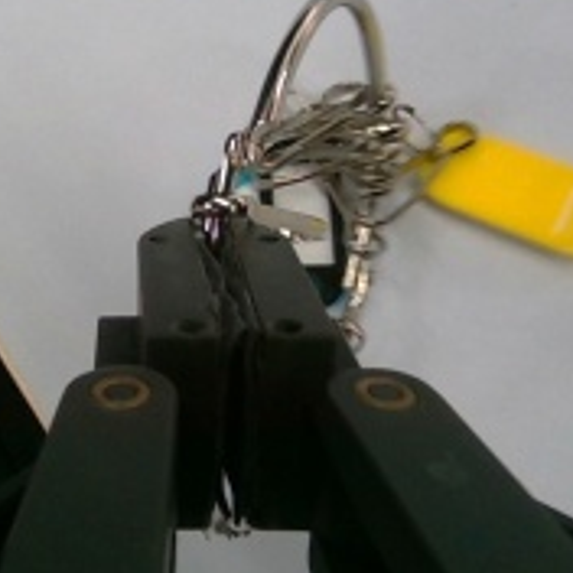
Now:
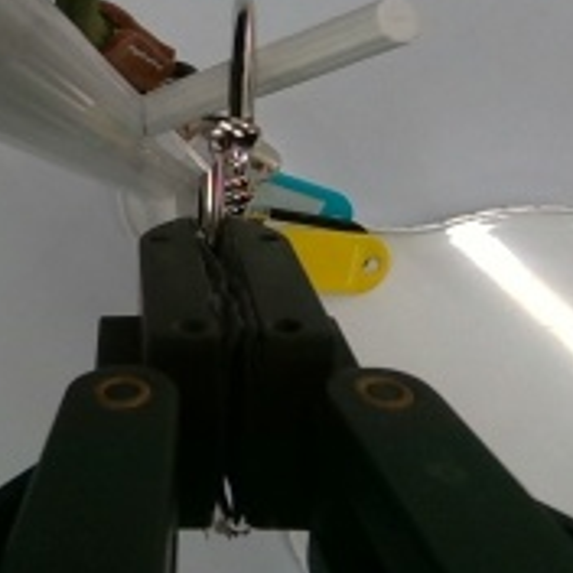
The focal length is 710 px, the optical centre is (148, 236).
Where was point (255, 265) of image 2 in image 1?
on the gripper
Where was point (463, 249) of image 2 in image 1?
out of view
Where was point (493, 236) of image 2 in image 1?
out of view
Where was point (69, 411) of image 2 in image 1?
on the gripper
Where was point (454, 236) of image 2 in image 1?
out of view
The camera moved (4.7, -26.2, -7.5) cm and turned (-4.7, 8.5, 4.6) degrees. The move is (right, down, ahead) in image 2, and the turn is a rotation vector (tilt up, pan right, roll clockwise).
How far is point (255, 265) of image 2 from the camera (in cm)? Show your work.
Same point in image 1: it moves with the camera, so can't triangulate
Depth ≈ 9.8 cm
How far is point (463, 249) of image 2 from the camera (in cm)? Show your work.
Same point in image 1: out of view, so can't triangulate
Depth ≈ 23.9 cm
